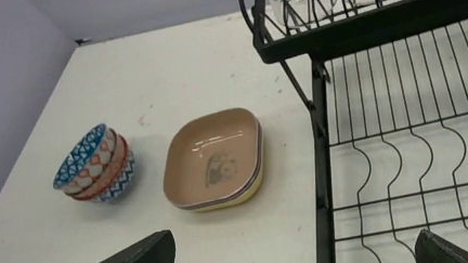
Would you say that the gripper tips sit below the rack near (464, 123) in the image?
yes
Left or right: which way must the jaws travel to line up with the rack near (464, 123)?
right
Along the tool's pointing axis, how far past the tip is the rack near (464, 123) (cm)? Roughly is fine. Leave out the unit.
28
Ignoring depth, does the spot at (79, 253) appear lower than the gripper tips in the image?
yes
